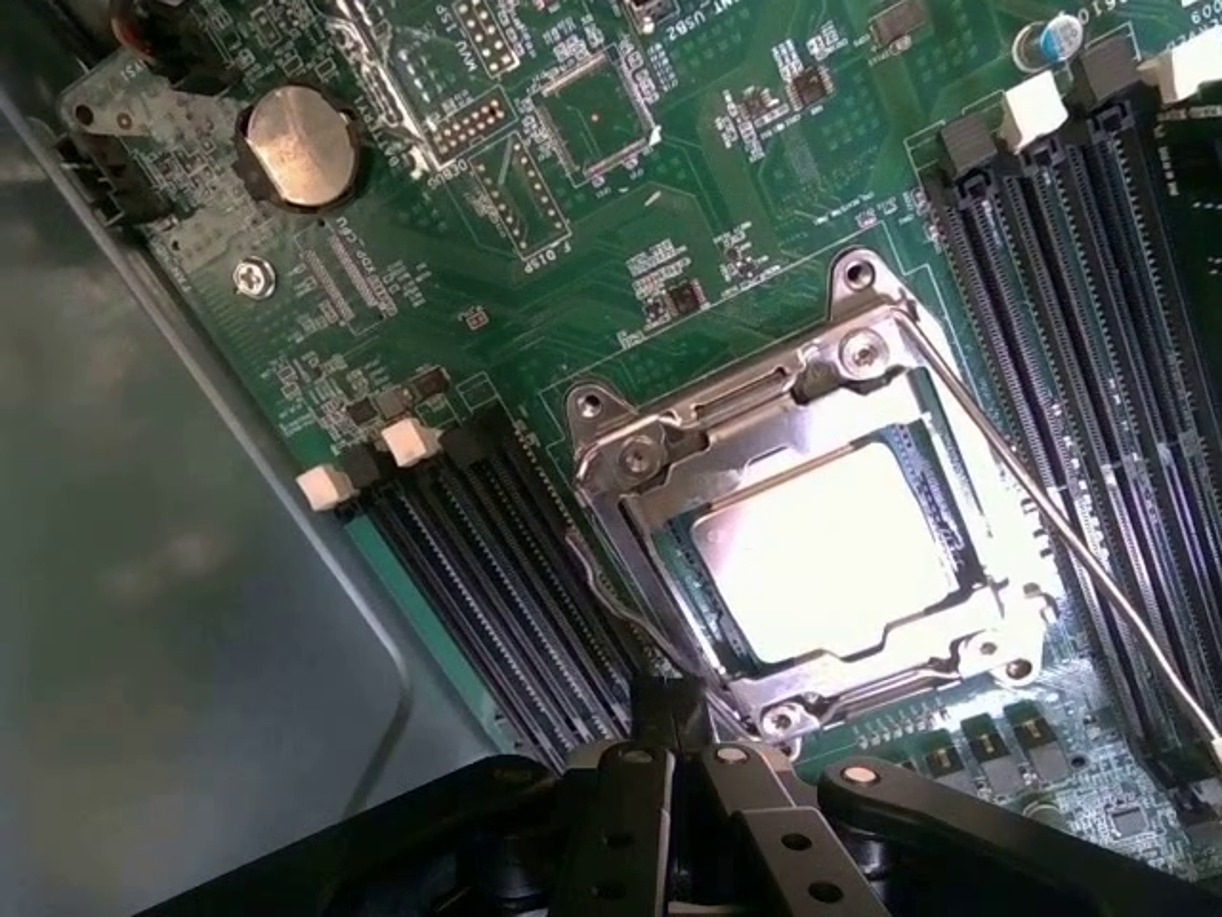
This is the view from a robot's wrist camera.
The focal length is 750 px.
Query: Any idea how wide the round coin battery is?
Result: Roughly 1.9 centimetres.
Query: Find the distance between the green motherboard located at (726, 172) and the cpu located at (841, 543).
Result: Roughly 7.4 centimetres.
